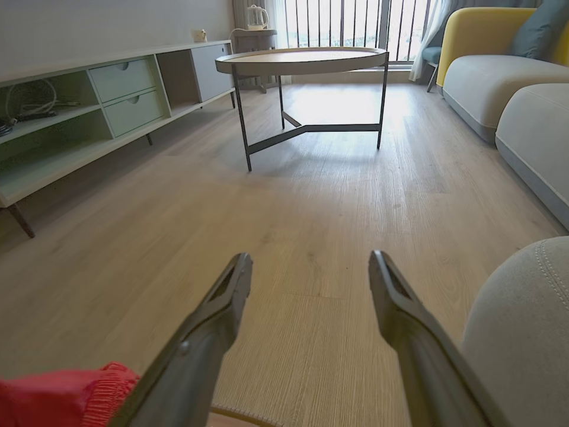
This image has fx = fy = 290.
measured depth of the point at column 457, row 158 (centimeters) = 131
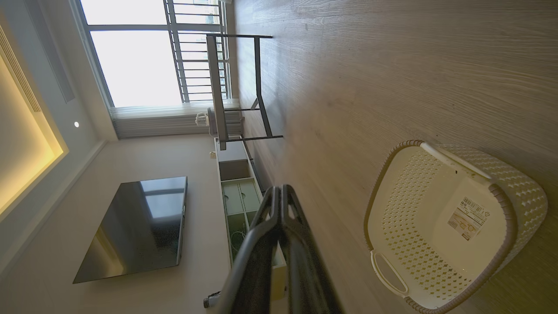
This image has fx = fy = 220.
measured depth of the point at column 487, row 53 (centimeters) = 37
